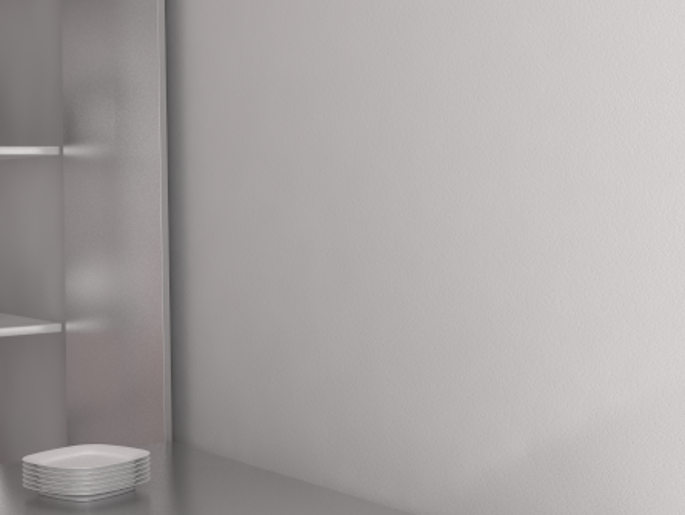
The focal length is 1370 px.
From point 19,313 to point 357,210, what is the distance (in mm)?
1900

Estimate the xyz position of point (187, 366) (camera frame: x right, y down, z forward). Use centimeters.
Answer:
(-39, 27, 343)

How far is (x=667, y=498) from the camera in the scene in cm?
215

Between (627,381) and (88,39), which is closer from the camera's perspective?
(627,381)

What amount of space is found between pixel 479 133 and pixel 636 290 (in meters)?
0.45

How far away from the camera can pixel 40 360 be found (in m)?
4.21

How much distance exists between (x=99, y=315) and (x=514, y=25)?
171cm

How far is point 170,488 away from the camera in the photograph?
9.40ft

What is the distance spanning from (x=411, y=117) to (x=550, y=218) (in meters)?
0.42

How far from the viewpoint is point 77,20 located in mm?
3735

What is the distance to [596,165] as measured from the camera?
7.32 feet

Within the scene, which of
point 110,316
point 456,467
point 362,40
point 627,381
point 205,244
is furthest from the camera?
point 110,316

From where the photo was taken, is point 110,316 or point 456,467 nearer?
point 456,467

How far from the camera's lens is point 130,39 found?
3470 millimetres

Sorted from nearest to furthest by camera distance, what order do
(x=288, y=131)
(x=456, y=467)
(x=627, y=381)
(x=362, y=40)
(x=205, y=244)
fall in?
1. (x=627, y=381)
2. (x=456, y=467)
3. (x=362, y=40)
4. (x=288, y=131)
5. (x=205, y=244)

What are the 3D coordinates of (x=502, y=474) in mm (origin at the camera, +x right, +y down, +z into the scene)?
(282, 380, 2465)

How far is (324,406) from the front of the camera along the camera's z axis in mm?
2926

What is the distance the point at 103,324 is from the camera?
3658mm

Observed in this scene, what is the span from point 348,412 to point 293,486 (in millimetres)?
189

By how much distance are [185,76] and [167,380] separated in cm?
75

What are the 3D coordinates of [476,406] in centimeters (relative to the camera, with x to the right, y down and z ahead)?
(24, 27, 251)

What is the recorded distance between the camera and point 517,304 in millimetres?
2405

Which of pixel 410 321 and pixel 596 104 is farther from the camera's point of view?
pixel 410 321
